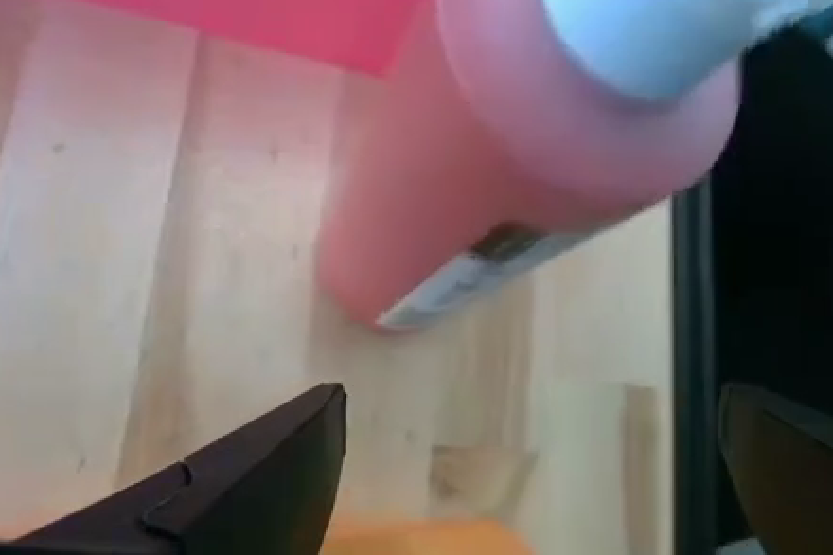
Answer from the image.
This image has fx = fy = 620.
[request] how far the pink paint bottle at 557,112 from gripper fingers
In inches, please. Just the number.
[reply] 2.1
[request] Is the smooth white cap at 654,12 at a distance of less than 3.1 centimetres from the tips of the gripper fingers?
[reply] no
